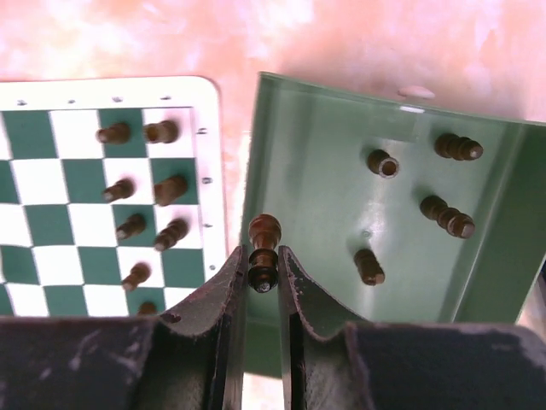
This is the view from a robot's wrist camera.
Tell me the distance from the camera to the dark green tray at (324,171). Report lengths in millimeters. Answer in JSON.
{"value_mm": 250}
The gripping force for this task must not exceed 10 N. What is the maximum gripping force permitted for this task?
The maximum permitted gripping force is 10 N.
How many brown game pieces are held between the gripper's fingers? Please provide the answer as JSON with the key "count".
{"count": 1}
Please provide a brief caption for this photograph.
Gripper holding a brown game piece over a green tray
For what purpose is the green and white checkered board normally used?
It is normally used for playing board games such as chess.
